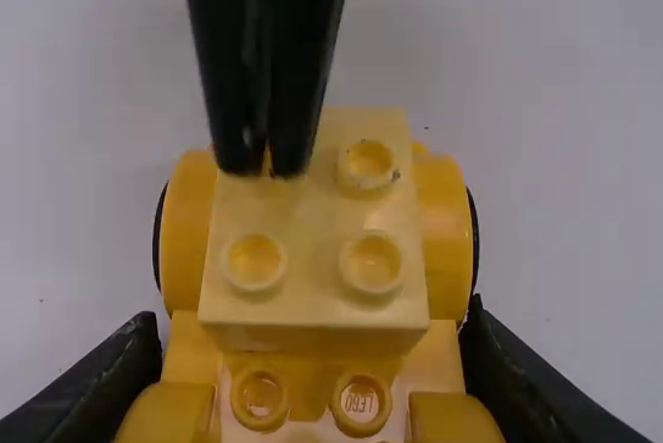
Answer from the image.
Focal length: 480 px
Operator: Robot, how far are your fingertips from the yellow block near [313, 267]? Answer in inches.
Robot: Measured from the fingertips, the yellow block near [313, 267] is 1.2 inches away.
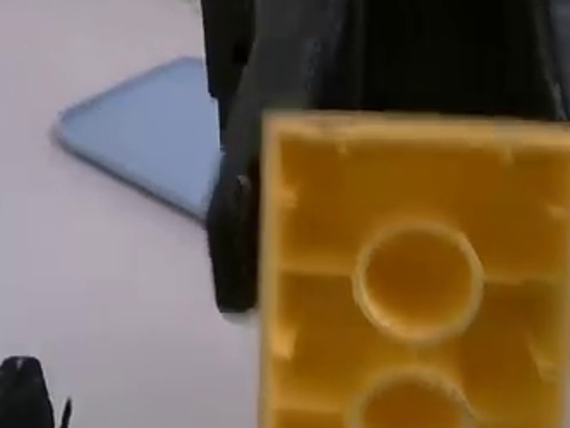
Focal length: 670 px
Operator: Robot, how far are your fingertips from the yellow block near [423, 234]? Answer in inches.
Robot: Measured from the fingertips, the yellow block near [423, 234] is 1.6 inches away.
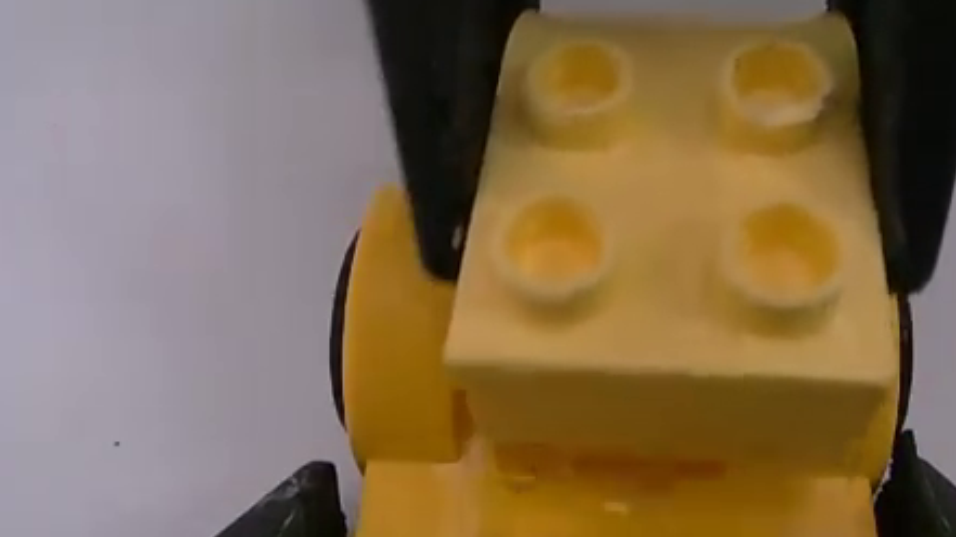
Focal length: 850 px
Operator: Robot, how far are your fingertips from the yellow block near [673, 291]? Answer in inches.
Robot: Measured from the fingertips, the yellow block near [673, 291] is 1.6 inches away.
